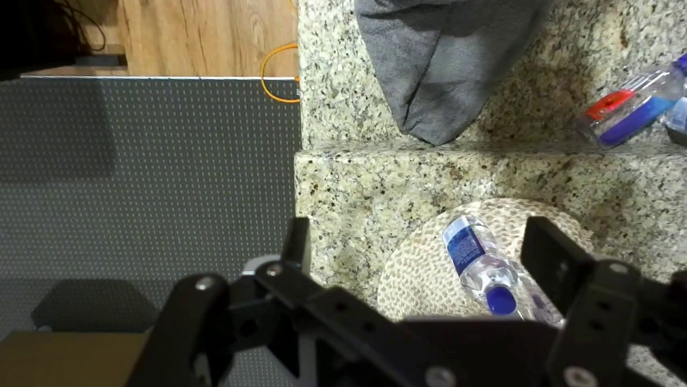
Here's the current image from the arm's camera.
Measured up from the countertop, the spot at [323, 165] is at 0 cm.
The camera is 55 cm above the countertop.
